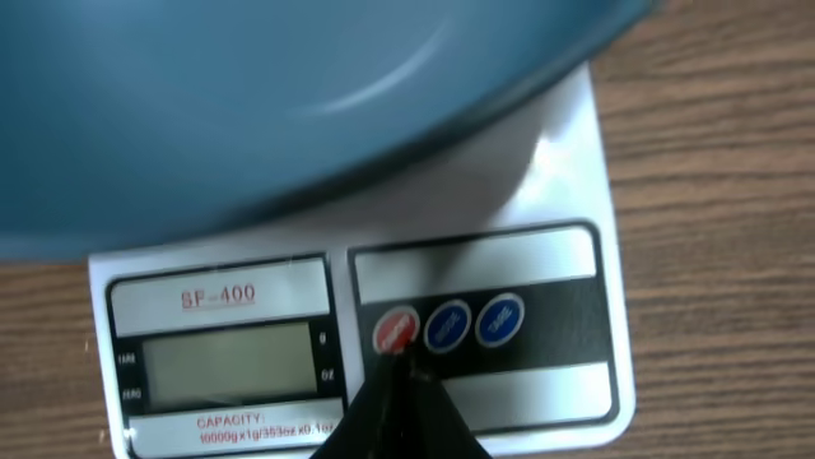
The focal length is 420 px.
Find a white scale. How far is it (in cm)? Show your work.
Location: (460, 260)
Opposite edges: (95, 323), (618, 252)
Span in the image = sqrt((618 - 95)^2 + (323 - 252)^2) = 528 px
Physical span ≈ 15.2 cm
Depth = focal length * physical span / span in the image = 420 * 15.2 / 528 = 12.1 cm
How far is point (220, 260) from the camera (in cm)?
12.0
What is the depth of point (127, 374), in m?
0.122
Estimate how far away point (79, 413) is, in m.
0.140
